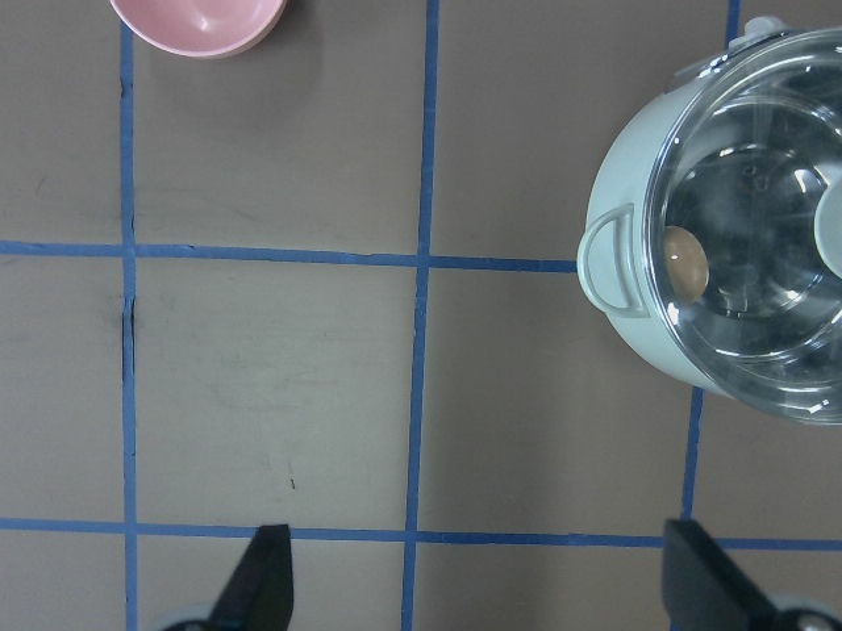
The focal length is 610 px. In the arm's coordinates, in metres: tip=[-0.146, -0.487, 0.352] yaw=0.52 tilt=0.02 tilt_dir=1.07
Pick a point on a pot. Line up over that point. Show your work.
Pot: at (708, 259)
Going straight down, the gripper lands at: (431, 346)
Gap right in the image ≈ 0.215 m
Gap up in the image ≈ 0.071 m
Image right, in the arm's axes = (cos(yaw), sin(yaw)) = (cos(0.52), sin(0.52)) = (0.868, 0.497)
Image up, in the arm's axes = (-sin(yaw), cos(yaw)) = (-0.497, 0.868)
Move = gap right * image right + gap up * image up = 0.215 * (0.868, 0.497) + 0.071 * (-0.497, 0.868) = (0.151, 0.168) m
Goal = tip + move = (-0.146, -0.487) + (0.151, 0.168) = (0.005, -0.319) m
Length of the move = sqrt(0.151^2 + 0.168^2) = 0.226 m
Lined up before moving (within 0.02 m)? 0.226 >= 0.02, so no
